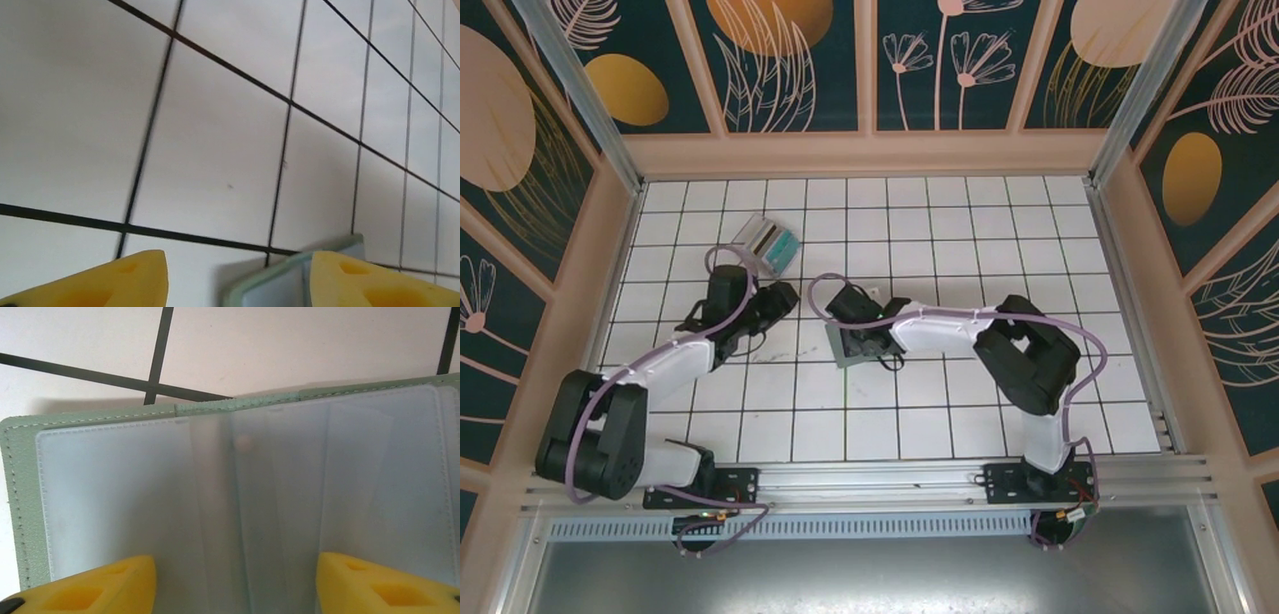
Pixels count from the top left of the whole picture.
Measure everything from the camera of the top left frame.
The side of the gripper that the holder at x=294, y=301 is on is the right.
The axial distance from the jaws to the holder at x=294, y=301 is 3 in.
